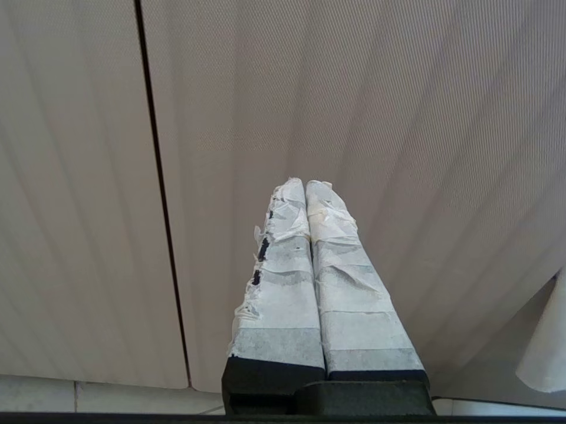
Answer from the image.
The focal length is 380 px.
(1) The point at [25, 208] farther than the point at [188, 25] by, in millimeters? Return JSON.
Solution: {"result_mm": 110}
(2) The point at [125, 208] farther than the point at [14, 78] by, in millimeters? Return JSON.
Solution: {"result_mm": 83}
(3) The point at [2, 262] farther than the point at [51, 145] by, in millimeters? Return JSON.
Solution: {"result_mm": 103}
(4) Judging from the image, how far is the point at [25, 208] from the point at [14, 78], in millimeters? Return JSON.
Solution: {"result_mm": 134}
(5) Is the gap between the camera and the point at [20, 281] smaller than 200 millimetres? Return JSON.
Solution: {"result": false}
